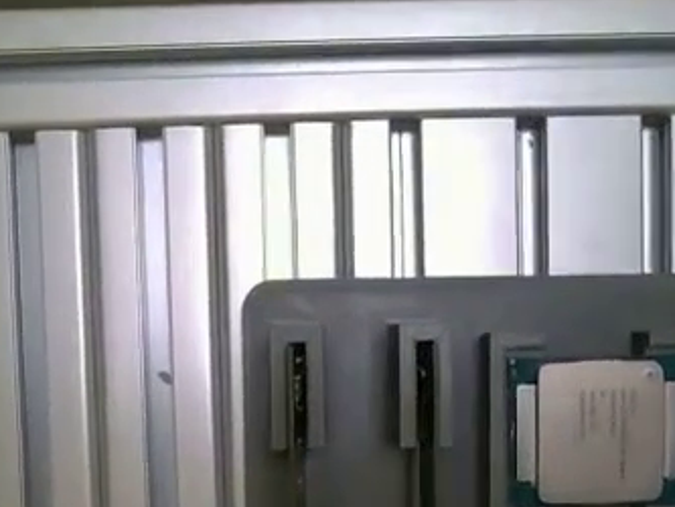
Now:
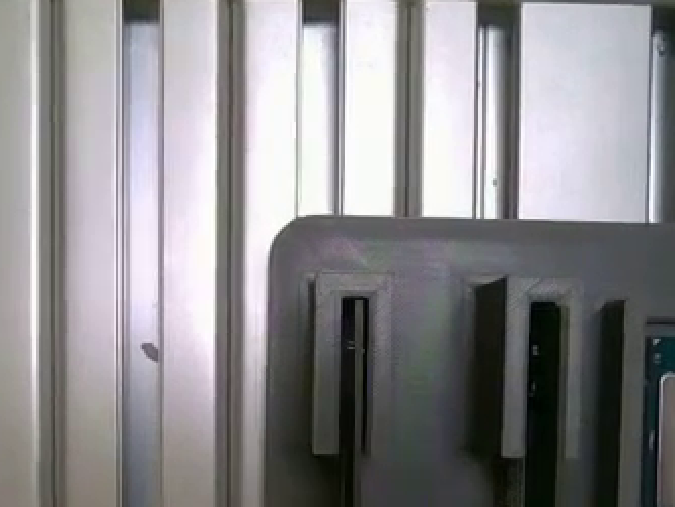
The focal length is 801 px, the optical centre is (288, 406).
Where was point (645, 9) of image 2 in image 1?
[511, 119]
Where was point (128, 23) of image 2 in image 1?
[141, 144]
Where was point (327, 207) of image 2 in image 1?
[288, 267]
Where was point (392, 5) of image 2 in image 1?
[327, 125]
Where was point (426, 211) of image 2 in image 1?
[356, 269]
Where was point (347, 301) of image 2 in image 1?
[291, 345]
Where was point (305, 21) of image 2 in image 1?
[266, 138]
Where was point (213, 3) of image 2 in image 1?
[200, 129]
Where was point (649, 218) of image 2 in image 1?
[523, 264]
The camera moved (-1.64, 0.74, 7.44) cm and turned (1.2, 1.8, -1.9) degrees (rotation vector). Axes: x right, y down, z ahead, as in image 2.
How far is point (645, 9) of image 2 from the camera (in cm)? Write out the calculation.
Same point in image 1: (511, 119)
Lens distortion: small
Without the rotation = (511, 119) rotated by (-1.2, -1.8, 1.9) degrees = (492, 147)
Shift in x = 492 - 645 = -153 px
Pixels from centre = 492 - 288 = 204 px
Depth = (focal length * move right - pixels from centre * move ahead) / shift = (801 * (-1.64) - 204 * 7.44) / (-153) = (-1313.64 - 1517.76) / (-153) = -2831.4 / (-153) = 18.5 cm
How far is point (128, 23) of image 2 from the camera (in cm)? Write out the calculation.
Same point in image 1: (141, 144)
Lens distortion: small
Without the rotation = (141, 144) rotated by (-1.2, -1.8, 1.9) degrees = (124, 156)
Shift in y = 156 - 23 = 133 px
Pixels from centre = 156 - 406 = -250 px
Depth = (focal length * move down - pixels from centre * move ahead) / shift = (801 * 0.74 - (-250) * 7.44) / 133 = (592.74 - (-1860)) / 133 = 2452.74 / 133 = 18.4 cm
